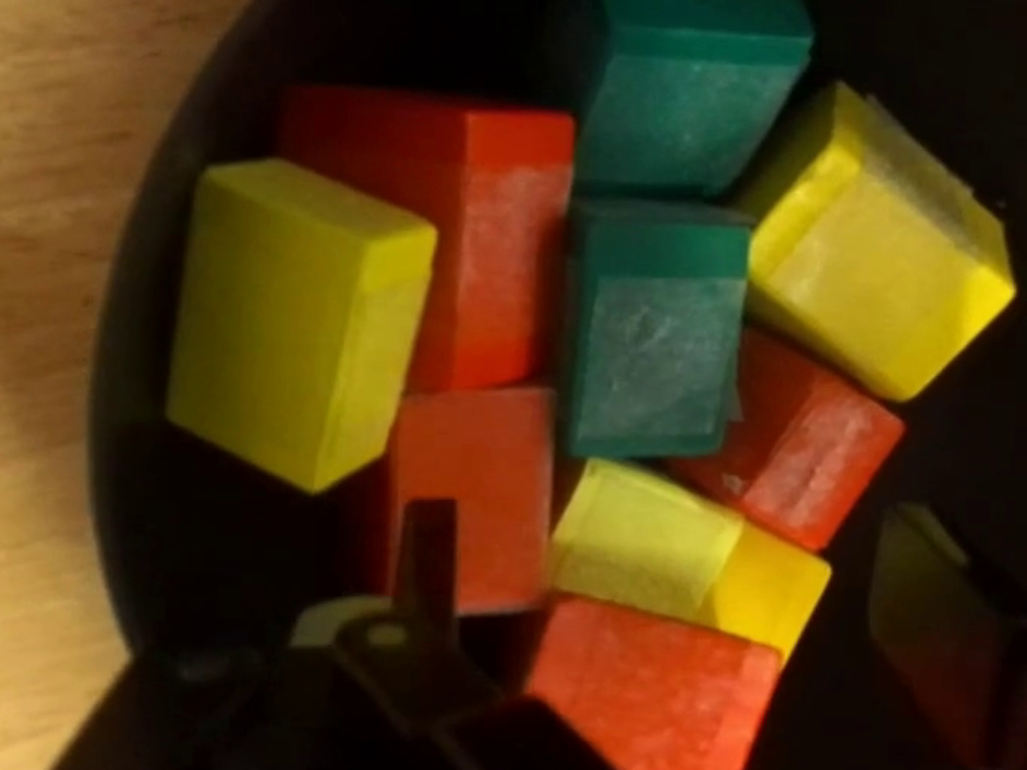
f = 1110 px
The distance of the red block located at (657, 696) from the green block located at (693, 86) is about 3.9 inches.
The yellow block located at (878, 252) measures 1.8 inches across.
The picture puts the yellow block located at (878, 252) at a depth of 6.9 inches.
